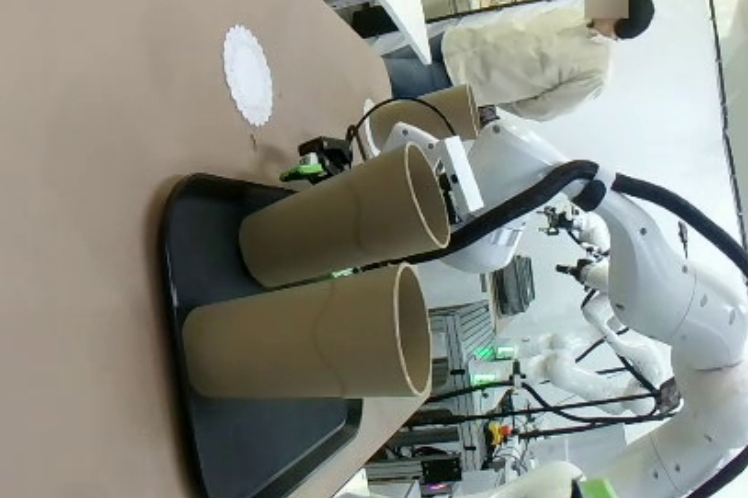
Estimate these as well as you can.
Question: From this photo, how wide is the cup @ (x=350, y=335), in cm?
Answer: 7.1 centimetres

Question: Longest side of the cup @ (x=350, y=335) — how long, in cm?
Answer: 16.7 centimetres

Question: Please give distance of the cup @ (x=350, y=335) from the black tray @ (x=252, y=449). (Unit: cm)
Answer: 18.6 centimetres

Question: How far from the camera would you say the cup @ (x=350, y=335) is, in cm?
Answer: 38.3 centimetres

